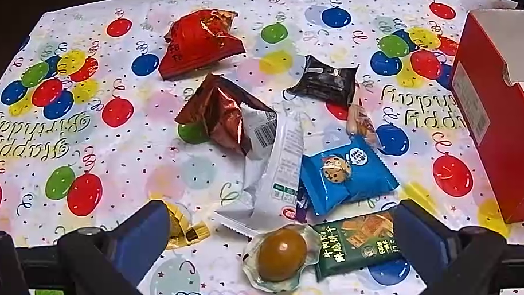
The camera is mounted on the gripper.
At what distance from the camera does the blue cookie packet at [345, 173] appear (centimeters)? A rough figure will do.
around 38 cm

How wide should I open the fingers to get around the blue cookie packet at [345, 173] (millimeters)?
around 52 mm

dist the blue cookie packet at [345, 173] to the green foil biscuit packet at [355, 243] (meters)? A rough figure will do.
around 0.06 m

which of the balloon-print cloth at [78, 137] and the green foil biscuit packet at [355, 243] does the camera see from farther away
the balloon-print cloth

